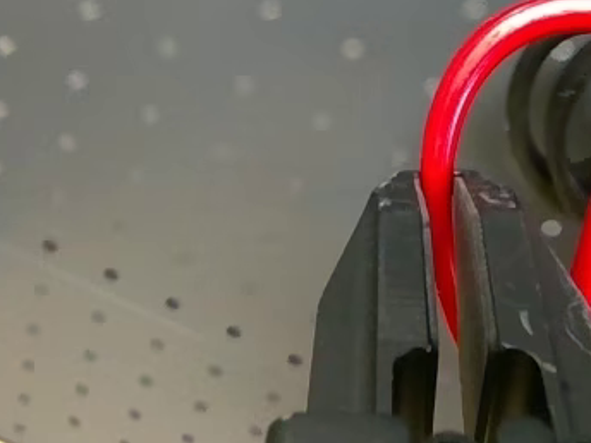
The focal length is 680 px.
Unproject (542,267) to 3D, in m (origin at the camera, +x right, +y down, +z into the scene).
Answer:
(0.033, 0.006, 0.088)

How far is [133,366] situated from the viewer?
10.85 inches

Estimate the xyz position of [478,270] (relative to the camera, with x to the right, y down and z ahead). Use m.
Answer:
(0.025, 0.007, 0.090)

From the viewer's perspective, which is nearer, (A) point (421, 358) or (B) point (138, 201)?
(A) point (421, 358)

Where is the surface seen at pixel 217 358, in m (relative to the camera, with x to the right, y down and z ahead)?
(-0.028, 0.049, 0.259)

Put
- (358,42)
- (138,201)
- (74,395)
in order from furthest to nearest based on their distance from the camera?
(74,395), (138,201), (358,42)

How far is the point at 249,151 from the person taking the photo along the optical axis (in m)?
0.204

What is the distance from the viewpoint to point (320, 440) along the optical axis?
6.2 centimetres

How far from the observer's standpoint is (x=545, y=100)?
149 millimetres

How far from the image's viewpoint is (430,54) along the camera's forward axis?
169 mm

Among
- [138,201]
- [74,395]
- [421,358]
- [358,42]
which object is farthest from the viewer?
[74,395]

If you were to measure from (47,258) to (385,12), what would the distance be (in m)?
0.155

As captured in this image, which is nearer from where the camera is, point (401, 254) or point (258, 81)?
point (401, 254)

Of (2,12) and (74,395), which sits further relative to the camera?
(74,395)

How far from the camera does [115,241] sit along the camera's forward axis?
0.791 ft

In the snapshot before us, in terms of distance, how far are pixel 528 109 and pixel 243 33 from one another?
7.9 centimetres

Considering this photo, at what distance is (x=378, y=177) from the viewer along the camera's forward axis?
0.195 metres

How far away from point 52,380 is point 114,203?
0.103 meters

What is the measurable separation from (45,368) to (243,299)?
0.103 m

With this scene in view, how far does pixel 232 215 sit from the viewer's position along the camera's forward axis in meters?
0.219

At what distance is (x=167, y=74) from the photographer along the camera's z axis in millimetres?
197

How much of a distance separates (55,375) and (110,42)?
0.505 feet

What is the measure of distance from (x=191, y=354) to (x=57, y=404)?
78 millimetres
